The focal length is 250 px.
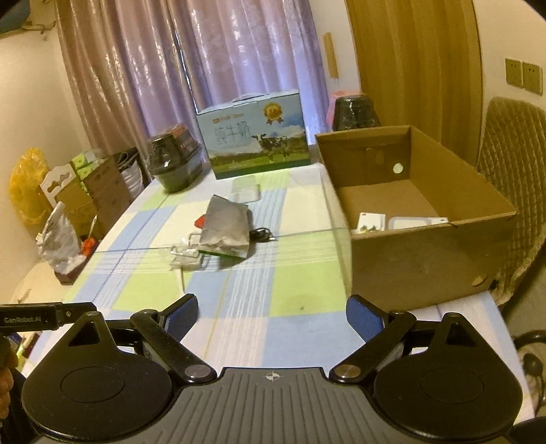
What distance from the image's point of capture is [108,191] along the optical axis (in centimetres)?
122.6

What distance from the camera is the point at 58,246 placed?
950mm

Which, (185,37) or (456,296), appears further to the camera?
(185,37)

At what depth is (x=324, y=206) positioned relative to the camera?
1.643ft

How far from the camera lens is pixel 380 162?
1.604 feet

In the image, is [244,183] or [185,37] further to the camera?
[185,37]

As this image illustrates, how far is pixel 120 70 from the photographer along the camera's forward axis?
1.227 m

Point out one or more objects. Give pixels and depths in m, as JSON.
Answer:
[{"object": "cardboard box", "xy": [420, 246], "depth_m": 0.214}]

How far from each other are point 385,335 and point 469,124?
3.334ft

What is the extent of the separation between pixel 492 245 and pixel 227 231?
0.387 m

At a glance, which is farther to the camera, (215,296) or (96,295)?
(96,295)

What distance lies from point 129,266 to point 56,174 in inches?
52.31

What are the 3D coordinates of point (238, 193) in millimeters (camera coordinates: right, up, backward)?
(-82, 104, -605)

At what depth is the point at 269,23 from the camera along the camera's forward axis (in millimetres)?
1105

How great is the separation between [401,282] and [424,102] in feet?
2.405

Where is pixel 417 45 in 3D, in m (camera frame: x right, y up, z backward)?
(0.454, 0.597, -0.533)

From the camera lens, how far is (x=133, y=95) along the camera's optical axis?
1.350 meters

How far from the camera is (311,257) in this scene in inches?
15.68
